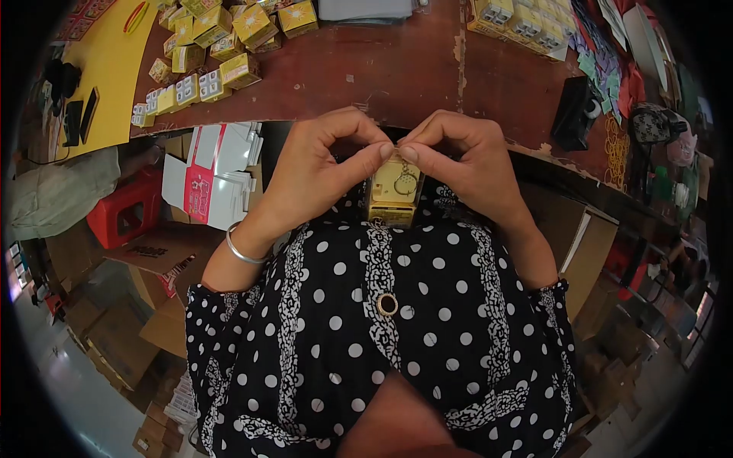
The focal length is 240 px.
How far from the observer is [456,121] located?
0.172 metres

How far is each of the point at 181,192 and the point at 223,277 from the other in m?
0.768

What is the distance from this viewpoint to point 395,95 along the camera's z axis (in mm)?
306

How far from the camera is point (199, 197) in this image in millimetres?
749

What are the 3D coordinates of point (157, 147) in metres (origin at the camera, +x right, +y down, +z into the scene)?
(-1.058, -0.370, 0.811)

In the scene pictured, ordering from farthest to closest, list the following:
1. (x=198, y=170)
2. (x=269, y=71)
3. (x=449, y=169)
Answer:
1. (x=198, y=170)
2. (x=269, y=71)
3. (x=449, y=169)

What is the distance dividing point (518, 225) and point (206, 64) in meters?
0.510

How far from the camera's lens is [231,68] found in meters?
0.235

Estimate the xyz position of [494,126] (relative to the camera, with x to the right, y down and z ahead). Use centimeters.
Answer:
(10.6, -7.6, 16.1)

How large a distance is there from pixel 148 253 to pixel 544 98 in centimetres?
128.3

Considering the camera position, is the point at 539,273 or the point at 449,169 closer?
the point at 449,169

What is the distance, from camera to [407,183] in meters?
0.230

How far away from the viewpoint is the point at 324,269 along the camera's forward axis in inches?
7.39

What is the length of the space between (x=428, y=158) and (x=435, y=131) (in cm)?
2.5

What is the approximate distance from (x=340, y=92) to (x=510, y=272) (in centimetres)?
30.9

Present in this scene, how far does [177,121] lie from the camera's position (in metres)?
0.294

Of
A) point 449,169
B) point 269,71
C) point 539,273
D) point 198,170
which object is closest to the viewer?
point 449,169

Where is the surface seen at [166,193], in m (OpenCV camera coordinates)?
(-0.877, -0.118, 0.767)

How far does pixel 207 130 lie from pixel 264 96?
57.6cm

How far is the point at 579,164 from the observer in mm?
331

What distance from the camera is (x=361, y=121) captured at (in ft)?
0.601
